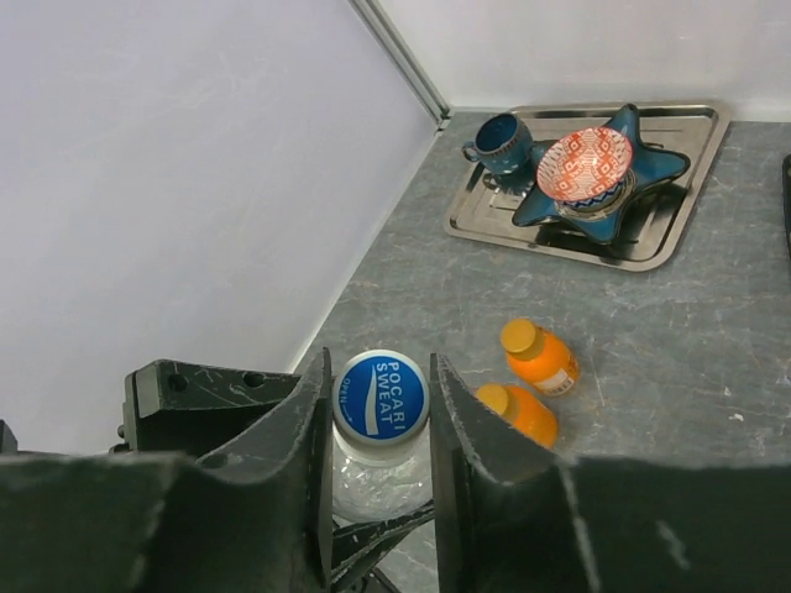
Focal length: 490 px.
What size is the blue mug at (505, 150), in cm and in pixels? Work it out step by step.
True size ≈ 9.4 cm
Opposite edges: (481, 126), (522, 167)
Size in pixels = √((522 - 481)² + (167 - 126)²) = 58 px
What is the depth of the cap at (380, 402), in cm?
14.1
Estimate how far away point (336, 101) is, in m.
0.84
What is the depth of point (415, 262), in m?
0.80
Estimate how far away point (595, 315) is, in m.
0.58
